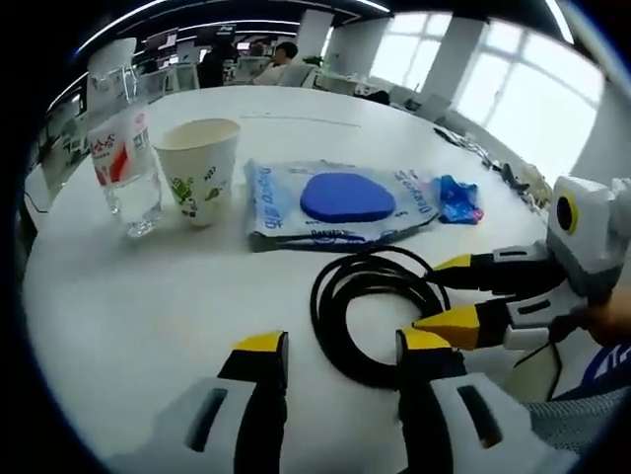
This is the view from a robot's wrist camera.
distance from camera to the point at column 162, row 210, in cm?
16 centimetres.
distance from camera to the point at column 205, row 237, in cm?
16 centimetres.
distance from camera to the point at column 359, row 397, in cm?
11 centimetres.
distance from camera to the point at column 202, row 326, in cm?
11 centimetres.
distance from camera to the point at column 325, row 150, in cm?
32 centimetres.
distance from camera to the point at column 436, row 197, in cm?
26 centimetres.
